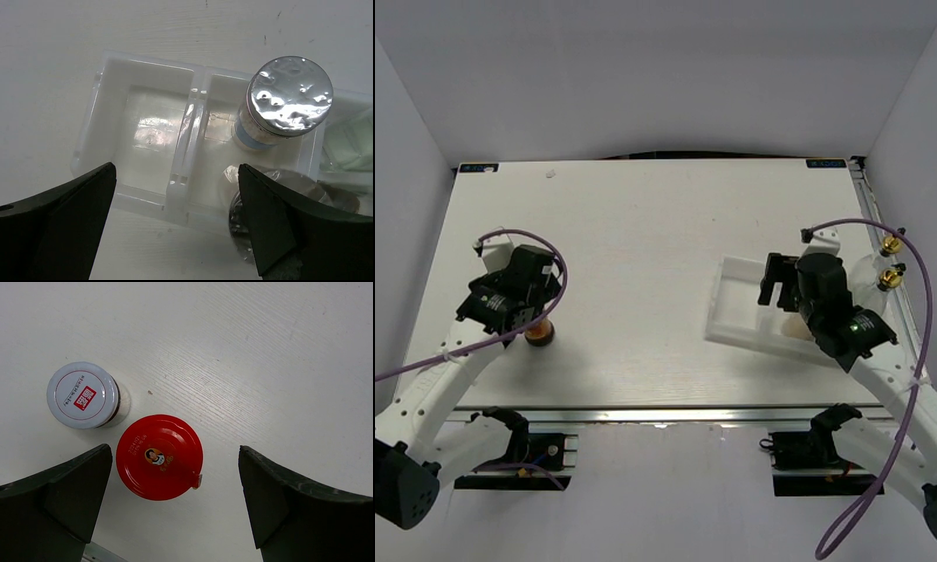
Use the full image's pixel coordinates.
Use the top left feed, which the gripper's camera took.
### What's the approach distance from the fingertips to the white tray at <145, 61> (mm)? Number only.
149

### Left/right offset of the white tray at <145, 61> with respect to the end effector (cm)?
4.0 to the left

